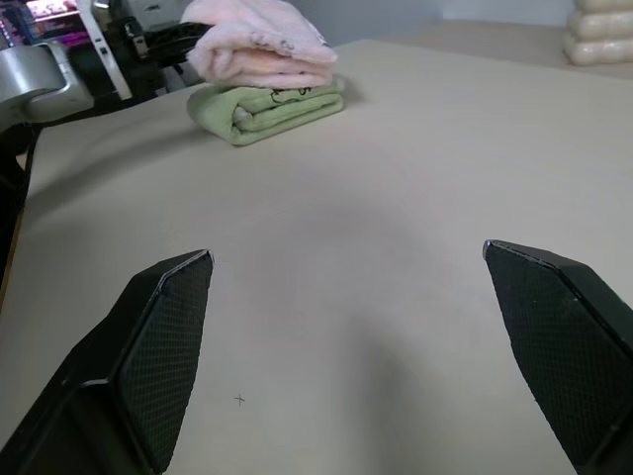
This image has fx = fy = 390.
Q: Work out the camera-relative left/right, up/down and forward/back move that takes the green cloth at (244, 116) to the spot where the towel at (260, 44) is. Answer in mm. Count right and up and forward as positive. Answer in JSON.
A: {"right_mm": 20, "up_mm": 61, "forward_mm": -29}
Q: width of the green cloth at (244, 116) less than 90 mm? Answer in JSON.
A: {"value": true}
